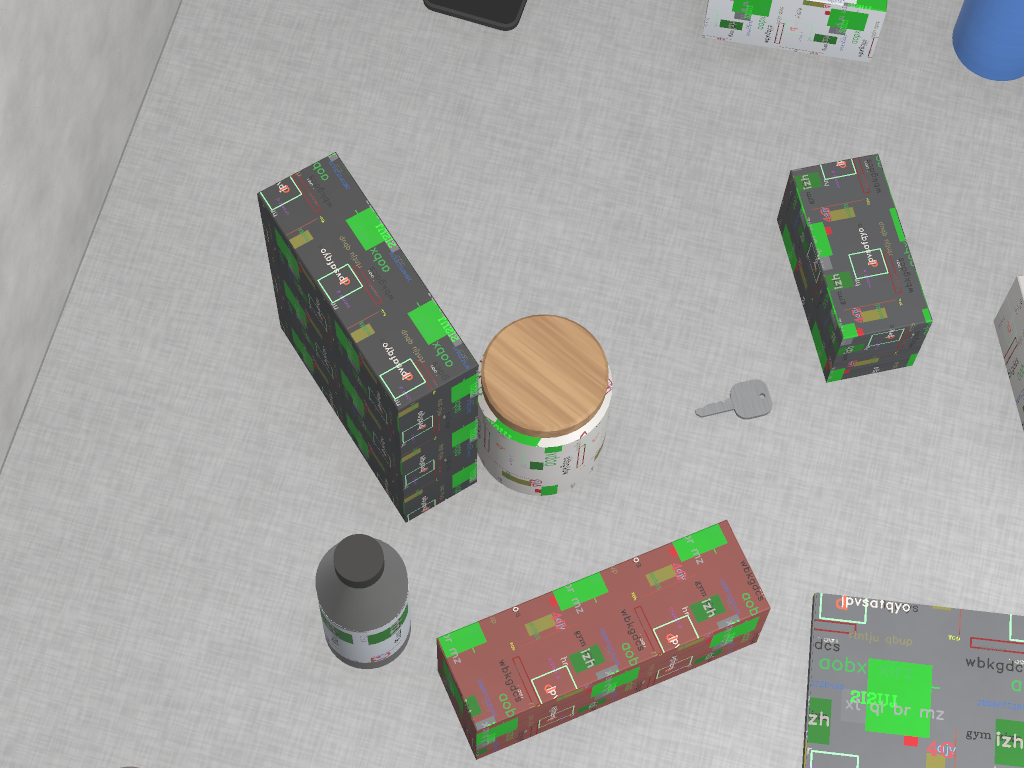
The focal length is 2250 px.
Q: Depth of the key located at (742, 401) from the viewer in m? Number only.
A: 1.53
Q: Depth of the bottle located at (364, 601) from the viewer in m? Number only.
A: 1.35
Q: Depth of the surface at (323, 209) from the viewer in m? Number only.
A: 1.36
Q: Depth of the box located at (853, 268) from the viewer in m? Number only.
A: 1.49
